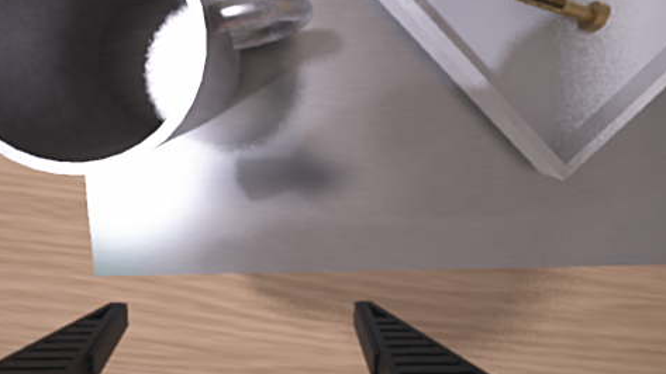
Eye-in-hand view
Q: Report the horizontal and vertical correction that brings the gripper in line with the mug at (x=83, y=31). (Unit: cm) No need to be exact. Don't use digits.
A: left eight centimetres; up eleven centimetres
Q: To get the tool pointing straight at the bolt at (x=566, y=9), which way do I go and by how much in cm? No need to be exact. Don't use digits.
A: right sixteen centimetres; up twelve centimetres
Q: In image terms, is the spot at (x=645, y=138) left of the end effector?
A: no
Q: From where this photo was taken, how far away is the bolt at (x=566, y=9) in cm? No need to be exact. Don't use digits.
A: twenty-two centimetres
Q: What's the forward offset of the mug at (x=83, y=31) from the fingertips along the tool axis in cm? No need to be exact. Don't use digits.
A: seven centimetres
